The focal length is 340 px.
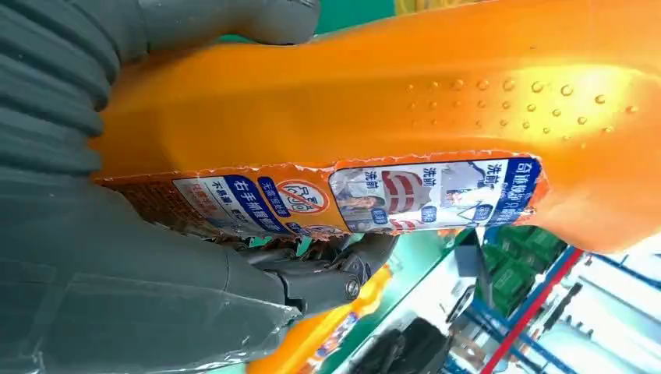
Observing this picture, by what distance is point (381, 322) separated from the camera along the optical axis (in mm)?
775

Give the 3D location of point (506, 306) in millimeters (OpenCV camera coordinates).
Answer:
(1310, 878, 2503)

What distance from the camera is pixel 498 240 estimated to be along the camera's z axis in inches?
116.93

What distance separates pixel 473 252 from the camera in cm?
87.2

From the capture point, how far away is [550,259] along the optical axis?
2.709 meters

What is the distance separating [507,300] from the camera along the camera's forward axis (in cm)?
250.6

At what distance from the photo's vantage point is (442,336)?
90.7 cm

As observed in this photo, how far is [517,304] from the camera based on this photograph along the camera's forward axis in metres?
2.517

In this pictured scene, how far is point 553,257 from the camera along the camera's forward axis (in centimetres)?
271.9

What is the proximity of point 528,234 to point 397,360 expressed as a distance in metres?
2.593

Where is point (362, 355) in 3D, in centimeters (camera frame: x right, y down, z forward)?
(7.3, 39.1, 78.8)

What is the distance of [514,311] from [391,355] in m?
2.184

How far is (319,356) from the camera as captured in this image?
1.620 ft

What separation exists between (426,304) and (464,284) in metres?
0.206

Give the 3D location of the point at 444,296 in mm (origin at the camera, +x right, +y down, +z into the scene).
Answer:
(347, 328, 1026)
